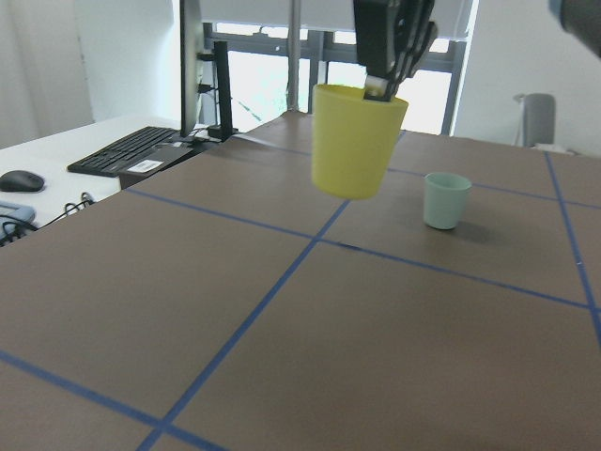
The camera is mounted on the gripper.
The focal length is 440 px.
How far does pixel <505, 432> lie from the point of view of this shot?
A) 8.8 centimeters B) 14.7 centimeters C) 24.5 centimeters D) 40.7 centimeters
D)
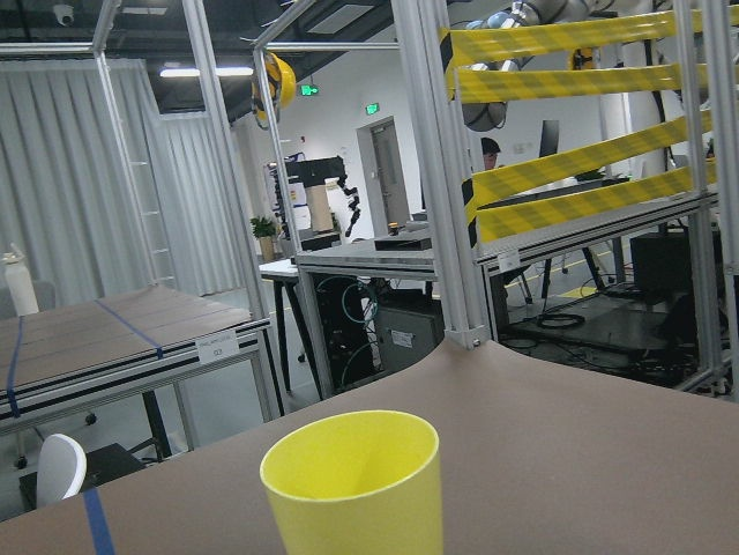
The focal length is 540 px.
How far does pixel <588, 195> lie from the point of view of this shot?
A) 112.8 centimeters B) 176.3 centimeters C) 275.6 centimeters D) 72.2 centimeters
B)
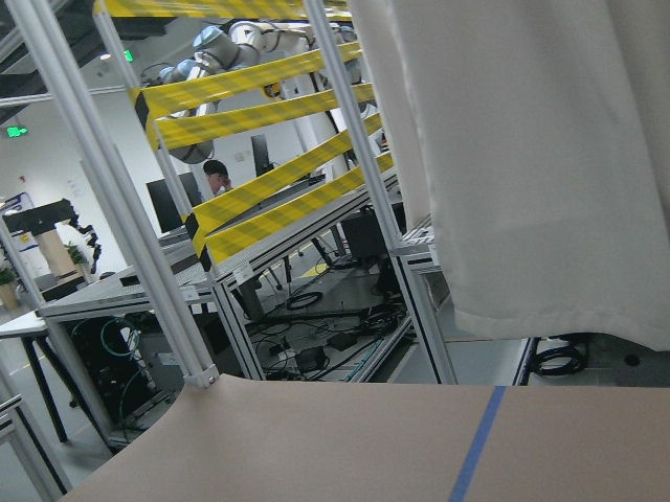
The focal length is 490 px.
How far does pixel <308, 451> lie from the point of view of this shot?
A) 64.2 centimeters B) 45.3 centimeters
B)
